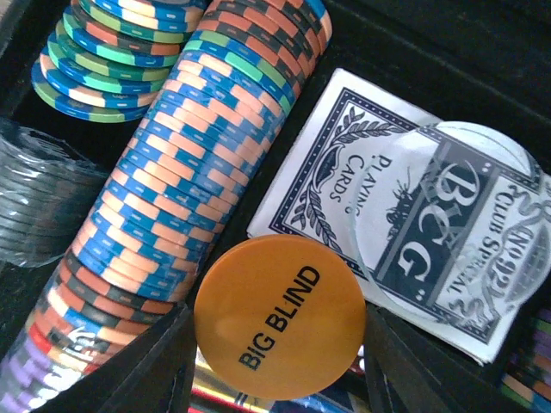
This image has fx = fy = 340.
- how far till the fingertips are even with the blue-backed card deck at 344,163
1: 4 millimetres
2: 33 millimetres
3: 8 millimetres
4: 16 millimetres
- 2: 33 millimetres
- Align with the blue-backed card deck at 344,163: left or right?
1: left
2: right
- 2: right
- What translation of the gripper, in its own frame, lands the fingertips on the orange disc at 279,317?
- Left: 0 millimetres, up: 7 millimetres, back: 3 millimetres
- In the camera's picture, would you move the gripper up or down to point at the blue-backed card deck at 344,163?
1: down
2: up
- 2: up
